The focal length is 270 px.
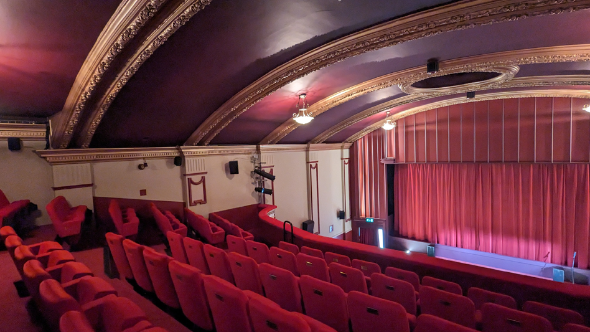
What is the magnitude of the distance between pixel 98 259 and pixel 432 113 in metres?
8.89

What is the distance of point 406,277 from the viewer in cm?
286

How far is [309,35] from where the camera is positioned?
320cm

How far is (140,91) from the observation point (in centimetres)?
371

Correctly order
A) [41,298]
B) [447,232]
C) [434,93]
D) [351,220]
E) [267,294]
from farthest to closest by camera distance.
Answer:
[351,220]
[447,232]
[434,93]
[267,294]
[41,298]

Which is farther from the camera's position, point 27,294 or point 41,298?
point 27,294

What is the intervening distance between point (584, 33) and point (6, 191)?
27.5ft

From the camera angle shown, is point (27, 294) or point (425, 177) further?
point (425, 177)

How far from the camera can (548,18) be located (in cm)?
288

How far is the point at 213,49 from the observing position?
3114 millimetres

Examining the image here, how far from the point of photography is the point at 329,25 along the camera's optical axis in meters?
3.01

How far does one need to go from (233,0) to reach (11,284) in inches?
136

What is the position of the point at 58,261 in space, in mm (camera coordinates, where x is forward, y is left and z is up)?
(2407, 2134, -866)

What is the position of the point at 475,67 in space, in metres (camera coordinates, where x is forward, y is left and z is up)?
(4.22, -2.87, 1.56)

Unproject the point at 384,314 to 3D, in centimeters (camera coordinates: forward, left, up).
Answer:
(171, -58, -95)

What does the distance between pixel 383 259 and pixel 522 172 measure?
21.5 feet

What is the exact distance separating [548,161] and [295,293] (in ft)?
26.6

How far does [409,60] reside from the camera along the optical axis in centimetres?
415

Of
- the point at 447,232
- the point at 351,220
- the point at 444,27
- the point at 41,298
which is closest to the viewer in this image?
the point at 41,298

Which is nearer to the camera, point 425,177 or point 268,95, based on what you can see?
point 268,95

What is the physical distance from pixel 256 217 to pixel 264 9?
19.0 ft

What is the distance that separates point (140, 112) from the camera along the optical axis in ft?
14.0

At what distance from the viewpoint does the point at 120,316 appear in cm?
155
